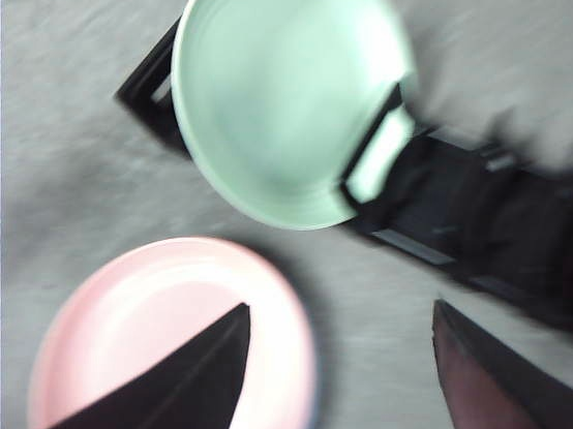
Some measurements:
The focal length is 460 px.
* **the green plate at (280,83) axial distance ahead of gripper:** 25 cm
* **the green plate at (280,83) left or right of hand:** left
